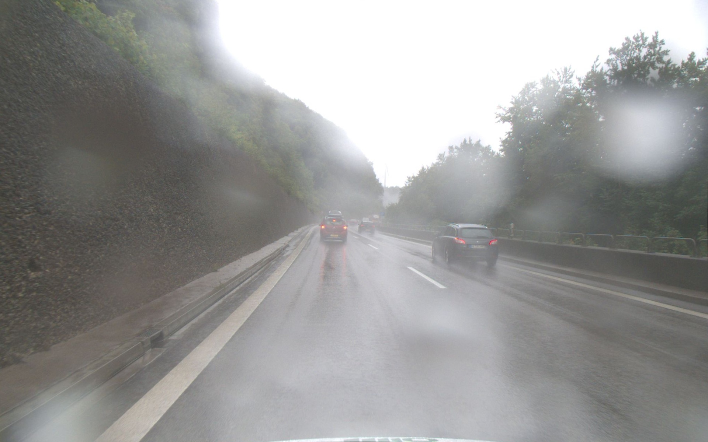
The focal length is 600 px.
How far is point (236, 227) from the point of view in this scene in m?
19.5

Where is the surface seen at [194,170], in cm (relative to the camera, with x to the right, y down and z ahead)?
(-424, -115, 1527)

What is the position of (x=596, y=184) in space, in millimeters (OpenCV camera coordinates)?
(19493, -2595, 49103)

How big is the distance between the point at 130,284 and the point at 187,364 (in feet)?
9.82

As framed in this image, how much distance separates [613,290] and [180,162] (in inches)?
413

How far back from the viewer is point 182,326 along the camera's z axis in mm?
8124

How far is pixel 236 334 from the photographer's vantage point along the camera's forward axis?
25.5ft

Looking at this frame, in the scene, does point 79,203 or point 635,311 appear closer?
point 79,203

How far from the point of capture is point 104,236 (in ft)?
27.0

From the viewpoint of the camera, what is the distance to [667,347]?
7.29 m

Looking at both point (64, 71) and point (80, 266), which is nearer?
point (80, 266)

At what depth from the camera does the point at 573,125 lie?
55.7 metres

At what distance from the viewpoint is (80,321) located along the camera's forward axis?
267 inches

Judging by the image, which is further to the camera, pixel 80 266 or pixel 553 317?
pixel 553 317

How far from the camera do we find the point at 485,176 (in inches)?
3055

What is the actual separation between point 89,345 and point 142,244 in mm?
3529

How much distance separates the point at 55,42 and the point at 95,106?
1.24 metres

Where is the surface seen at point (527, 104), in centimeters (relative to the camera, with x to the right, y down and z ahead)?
(1892, -1223, 6720)

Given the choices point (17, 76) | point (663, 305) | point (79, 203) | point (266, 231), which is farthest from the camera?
point (266, 231)

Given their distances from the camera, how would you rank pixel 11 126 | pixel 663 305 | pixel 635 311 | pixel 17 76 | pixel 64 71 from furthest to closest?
pixel 663 305
pixel 635 311
pixel 64 71
pixel 17 76
pixel 11 126

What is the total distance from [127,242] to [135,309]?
3.63 feet

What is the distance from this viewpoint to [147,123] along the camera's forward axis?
11.9 metres

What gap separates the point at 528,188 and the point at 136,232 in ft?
181
